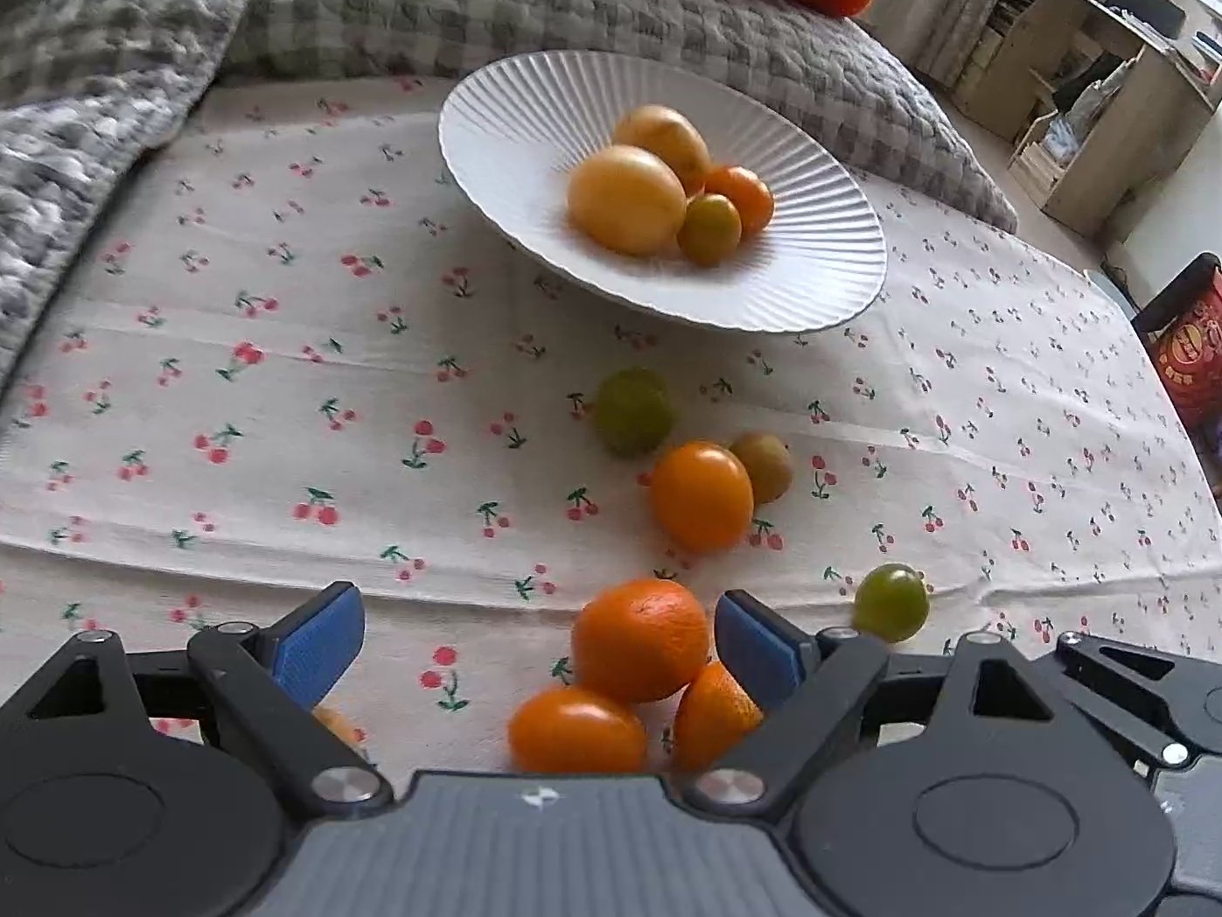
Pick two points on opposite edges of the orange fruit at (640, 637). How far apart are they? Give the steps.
True size: about 3.3 cm
Edge pixels: (640, 579), (640, 703)
Size in pixels = 703 - 579 = 124 px
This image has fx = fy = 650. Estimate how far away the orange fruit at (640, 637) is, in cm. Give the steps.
Depth = focal length * true size / size in pixels = 650 * 3.3 / 124 = 17.3 cm
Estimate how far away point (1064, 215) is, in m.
1.43
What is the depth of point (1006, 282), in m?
0.38
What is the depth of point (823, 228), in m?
0.28
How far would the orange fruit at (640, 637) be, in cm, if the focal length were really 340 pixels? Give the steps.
Depth = focal length * true size / size in pixels = 340 * 3.3 / 124 = 9.0 cm
